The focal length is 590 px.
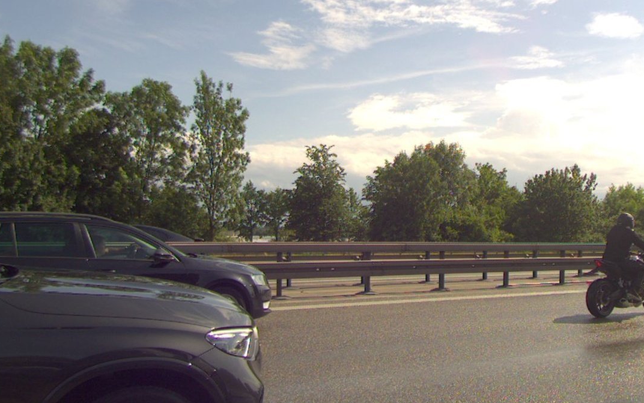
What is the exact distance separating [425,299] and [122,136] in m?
28.2

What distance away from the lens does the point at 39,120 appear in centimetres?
3346

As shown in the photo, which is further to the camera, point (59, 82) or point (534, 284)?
point (59, 82)

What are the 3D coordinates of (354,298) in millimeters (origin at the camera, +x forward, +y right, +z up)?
(10706, 594, -1698)

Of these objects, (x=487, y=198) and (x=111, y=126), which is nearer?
(x=111, y=126)

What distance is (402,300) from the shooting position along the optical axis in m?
10.5

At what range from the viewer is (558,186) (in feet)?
165

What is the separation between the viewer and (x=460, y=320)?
8401 millimetres

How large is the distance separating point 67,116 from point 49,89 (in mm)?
1648

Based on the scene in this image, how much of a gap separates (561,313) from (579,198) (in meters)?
43.2

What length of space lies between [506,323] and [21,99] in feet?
108

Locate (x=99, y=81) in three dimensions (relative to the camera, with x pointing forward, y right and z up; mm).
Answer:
(37591, -13692, 7087)

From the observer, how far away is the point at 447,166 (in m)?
49.5

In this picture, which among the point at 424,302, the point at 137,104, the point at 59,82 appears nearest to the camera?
the point at 424,302

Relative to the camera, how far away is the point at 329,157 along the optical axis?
5262cm

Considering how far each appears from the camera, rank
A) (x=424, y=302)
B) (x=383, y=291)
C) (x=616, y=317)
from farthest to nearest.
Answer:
(x=383, y=291) → (x=424, y=302) → (x=616, y=317)

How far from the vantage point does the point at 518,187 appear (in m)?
55.3

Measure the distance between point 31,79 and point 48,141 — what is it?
4.47m

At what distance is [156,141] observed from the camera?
36942 millimetres

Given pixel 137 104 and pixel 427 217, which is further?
pixel 427 217

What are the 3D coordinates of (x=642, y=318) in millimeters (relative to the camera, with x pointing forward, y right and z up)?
(9013, 5055, -1764)

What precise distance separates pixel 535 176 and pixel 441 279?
40051 millimetres

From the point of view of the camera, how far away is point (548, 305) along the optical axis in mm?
10135
